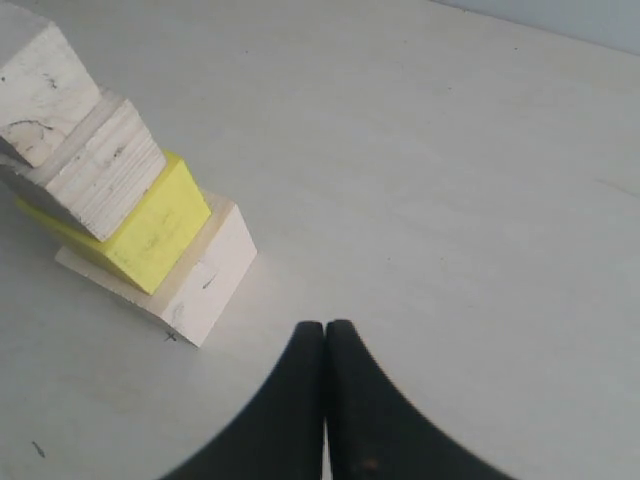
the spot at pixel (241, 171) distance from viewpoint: 407 mm
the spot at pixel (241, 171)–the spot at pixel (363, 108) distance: 119 mm
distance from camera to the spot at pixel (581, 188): 375 mm
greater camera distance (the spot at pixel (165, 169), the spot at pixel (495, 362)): The spot at pixel (495, 362)
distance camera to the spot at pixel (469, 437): 306 mm
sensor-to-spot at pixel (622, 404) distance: 307 mm
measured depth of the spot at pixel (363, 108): 426 mm
